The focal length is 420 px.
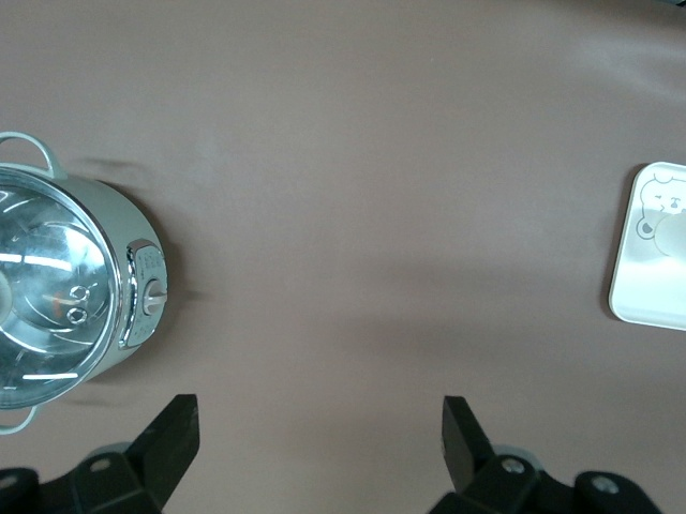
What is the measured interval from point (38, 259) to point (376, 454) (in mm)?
497

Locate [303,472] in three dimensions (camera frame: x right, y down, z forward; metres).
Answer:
(-0.059, 0.293, 0.574)

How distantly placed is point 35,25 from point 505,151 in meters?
0.611

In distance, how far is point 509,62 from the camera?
1.777 ft

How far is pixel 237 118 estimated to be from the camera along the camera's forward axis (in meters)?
0.529

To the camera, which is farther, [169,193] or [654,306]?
[654,306]

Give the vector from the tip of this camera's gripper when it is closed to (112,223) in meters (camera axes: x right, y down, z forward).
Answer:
(-0.231, -0.102, 0.261)

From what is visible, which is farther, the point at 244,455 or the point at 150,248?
the point at 244,455

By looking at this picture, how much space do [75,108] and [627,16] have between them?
2.375 ft

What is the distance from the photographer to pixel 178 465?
13.6 cm

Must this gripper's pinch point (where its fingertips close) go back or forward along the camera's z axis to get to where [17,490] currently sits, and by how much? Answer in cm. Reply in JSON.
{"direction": "back", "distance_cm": 6.7}

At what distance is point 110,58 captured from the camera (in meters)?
0.515

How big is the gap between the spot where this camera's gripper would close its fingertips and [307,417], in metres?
0.433

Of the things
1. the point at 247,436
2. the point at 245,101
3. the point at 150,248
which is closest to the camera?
the point at 150,248

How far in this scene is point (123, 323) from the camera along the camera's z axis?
0.429 metres

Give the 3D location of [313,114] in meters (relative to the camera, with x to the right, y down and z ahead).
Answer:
(-0.042, -0.190, 0.534)

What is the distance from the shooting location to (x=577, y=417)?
58.8 cm

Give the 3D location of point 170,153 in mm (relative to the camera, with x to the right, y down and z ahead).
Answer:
(-224, -138, 528)

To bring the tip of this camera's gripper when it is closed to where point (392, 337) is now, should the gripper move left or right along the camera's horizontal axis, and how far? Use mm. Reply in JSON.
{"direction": "right", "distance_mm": 73}

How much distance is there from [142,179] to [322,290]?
0.893 ft

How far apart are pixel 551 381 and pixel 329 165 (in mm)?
430

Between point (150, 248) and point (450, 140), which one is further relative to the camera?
point (450, 140)

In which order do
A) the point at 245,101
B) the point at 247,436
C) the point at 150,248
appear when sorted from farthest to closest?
the point at 247,436
the point at 245,101
the point at 150,248

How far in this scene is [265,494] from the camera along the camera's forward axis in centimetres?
57.3

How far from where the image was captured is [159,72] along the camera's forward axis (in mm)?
519

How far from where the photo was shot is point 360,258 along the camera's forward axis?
55.3 cm

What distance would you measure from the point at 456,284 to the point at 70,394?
538 mm
